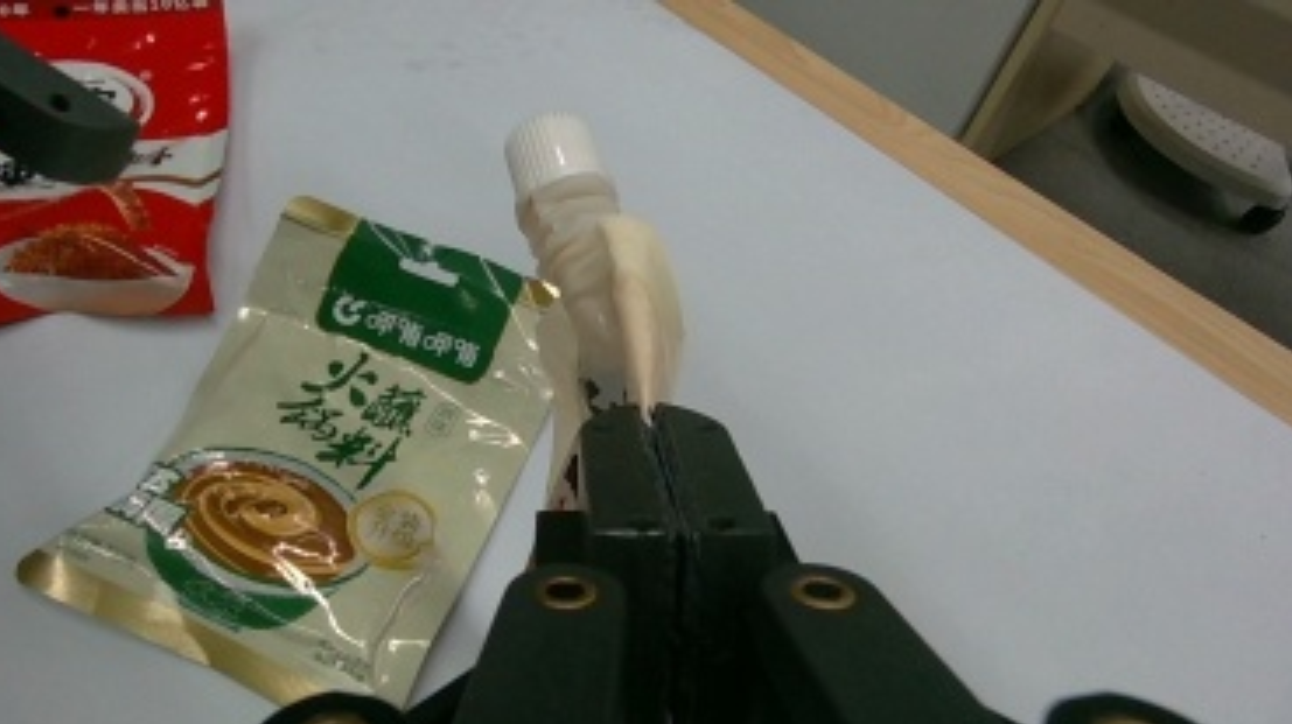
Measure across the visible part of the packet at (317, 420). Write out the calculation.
Real span: about 17.0 cm
Edges: (200, 660), (409, 236)
Span in pixels = sqrt((409 - 200)^2 + (660 - 236)^2) = 473 px
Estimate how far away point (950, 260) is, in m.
0.376
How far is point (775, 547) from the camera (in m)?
0.079
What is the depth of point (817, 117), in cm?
44.2
